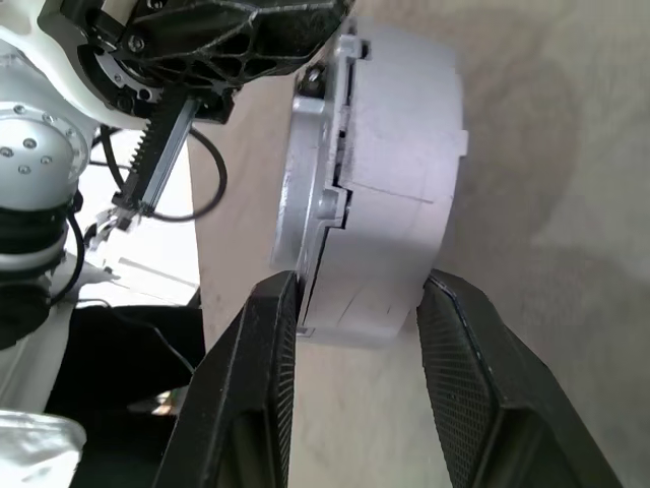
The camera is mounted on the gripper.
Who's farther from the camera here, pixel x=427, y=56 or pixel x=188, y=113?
pixel x=188, y=113
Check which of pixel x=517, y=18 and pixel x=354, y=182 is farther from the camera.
pixel x=517, y=18
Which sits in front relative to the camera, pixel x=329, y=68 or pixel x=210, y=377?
pixel x=210, y=377
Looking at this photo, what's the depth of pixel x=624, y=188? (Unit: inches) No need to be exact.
4
